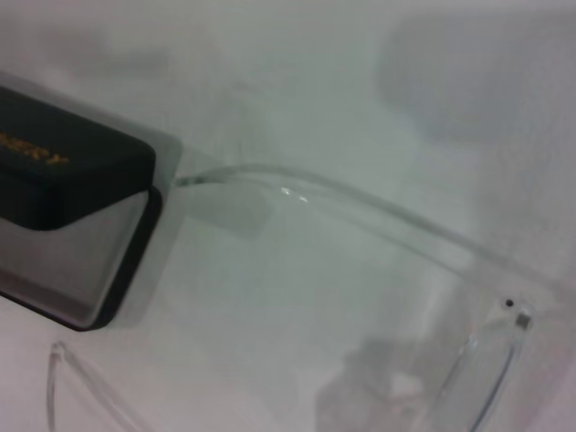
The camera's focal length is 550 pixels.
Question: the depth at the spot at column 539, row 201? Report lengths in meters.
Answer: Close to 0.224 meters.

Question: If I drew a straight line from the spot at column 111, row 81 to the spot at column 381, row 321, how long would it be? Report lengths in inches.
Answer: About 6.4 inches.

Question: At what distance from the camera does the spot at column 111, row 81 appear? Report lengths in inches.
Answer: The camera is 10.2 inches from the spot at column 111, row 81.

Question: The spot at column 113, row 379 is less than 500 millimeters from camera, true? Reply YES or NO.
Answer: YES

